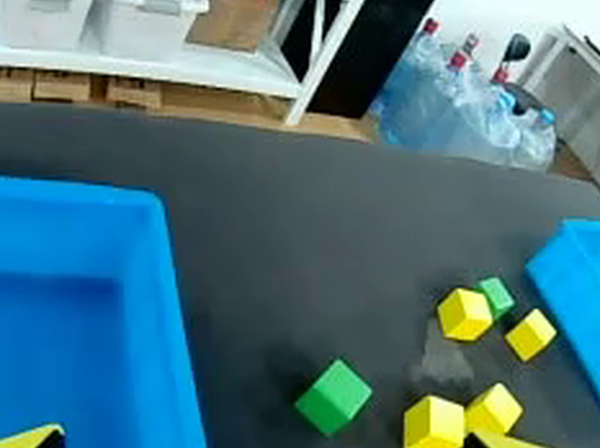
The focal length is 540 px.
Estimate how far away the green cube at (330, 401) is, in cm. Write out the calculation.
Real size ≈ 3.9 cm
Edge pixels: (310, 421), (356, 376)
Apparent size = √((356 − 310)² + (421 − 376)²) = 64 px
Distance from the camera = focal length × real size / apparent size = 540 × 3.9 / 64 = 32.9 cm
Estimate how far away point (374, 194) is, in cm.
50.9
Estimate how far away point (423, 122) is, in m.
1.860
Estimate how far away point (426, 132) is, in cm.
185.5
